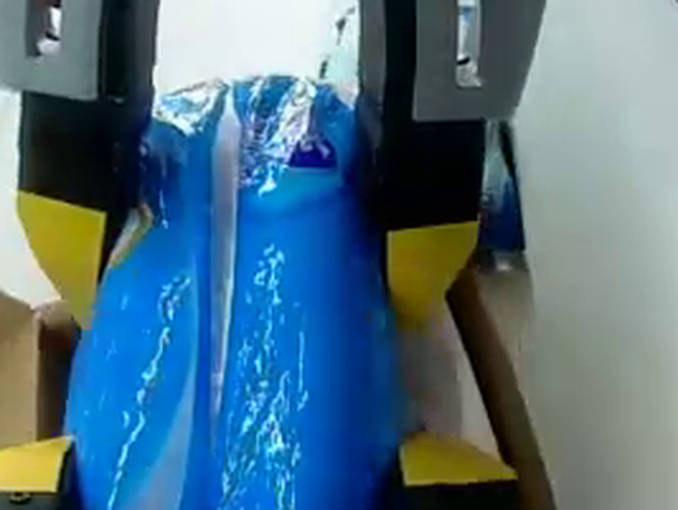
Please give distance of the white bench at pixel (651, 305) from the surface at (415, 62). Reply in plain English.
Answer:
Estimated: 23.1 centimeters.
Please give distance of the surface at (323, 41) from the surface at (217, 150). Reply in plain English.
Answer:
Estimated: 27.1 centimeters.
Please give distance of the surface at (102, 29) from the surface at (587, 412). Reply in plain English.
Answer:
Estimated: 24.7 centimeters.
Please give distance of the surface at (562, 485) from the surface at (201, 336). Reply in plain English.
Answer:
Estimated: 19.9 centimeters.
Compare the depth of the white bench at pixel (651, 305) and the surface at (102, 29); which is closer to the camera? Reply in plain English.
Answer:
The nearer one is the surface at (102, 29).
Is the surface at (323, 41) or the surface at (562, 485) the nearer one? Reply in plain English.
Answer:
Going with the surface at (562, 485).
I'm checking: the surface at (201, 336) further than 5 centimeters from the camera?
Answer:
Yes
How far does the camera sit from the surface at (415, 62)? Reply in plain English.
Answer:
The surface at (415, 62) sits about 8.6 centimeters away.
